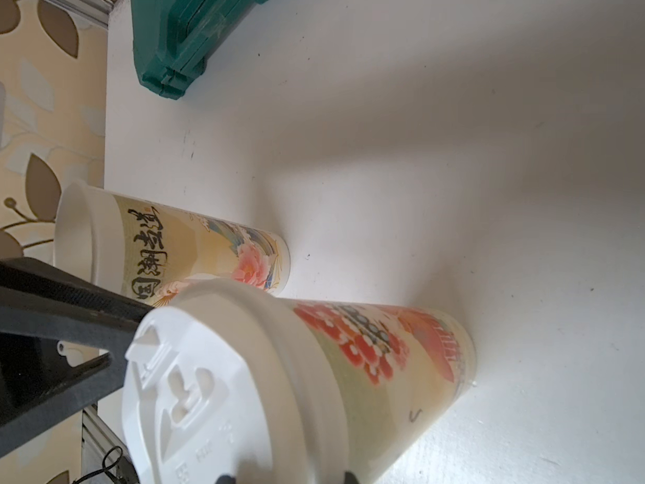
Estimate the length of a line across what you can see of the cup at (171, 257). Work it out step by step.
Physical size ≈ 17.9 cm
Opposite edges: (56, 226), (281, 287)
Size in pixels = sqrt((281 - 56)^2 + (287 - 226)^2) = 233 px
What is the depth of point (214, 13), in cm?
34.1
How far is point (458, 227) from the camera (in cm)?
22.1
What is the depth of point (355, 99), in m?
0.27
